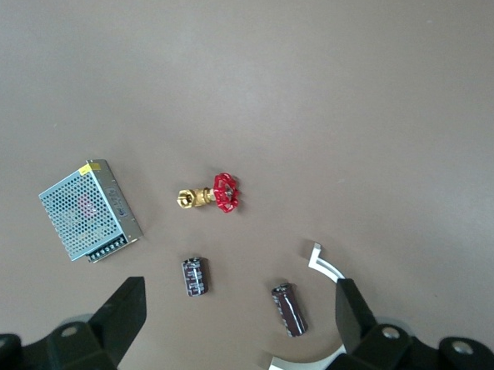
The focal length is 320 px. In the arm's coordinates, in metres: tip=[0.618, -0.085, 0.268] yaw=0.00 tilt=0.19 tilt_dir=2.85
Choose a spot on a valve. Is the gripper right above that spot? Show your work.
Valve: pixel (219, 196)
Spot straight below the gripper: (291, 212)
Gap right in the image: about -0.084 m
Gap up in the image: about 0.027 m
Image right, in the arm's axes = (cos(yaw), sin(yaw)) = (cos(0.00), sin(0.00)) = (1.000, 0.000)
Image up, in the arm's axes = (-sin(yaw), cos(yaw)) = (0.000, 1.000)
Move = gap right * image right + gap up * image up = -0.084 * (1.000, 0.000) + 0.027 * (0.000, 1.000) = (-0.084, 0.027) m
Target = tip + move = (0.618, -0.085) + (-0.084, 0.027) = (0.534, -0.058) m
Length of the move = sqrt((-0.084)^2 + 0.027^2) = 0.088 m
Lined up (within 0.02 m)? 0.088 >= 0.02, so no
